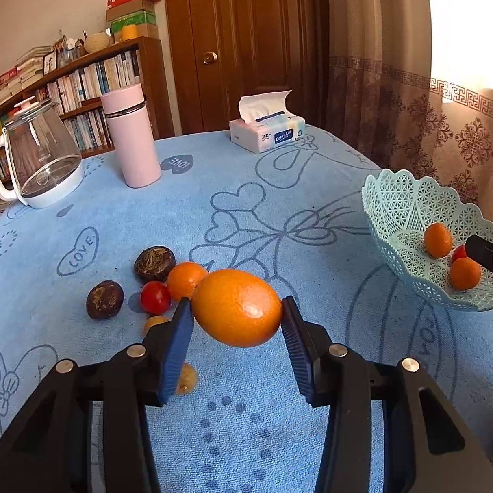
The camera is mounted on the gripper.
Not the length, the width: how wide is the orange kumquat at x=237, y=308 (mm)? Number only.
42
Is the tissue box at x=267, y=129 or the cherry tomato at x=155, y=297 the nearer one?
cherry tomato
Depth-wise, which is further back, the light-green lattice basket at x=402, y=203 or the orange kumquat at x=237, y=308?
light-green lattice basket
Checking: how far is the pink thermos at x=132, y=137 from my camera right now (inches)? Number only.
13
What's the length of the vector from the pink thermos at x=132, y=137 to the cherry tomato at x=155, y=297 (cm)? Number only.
25
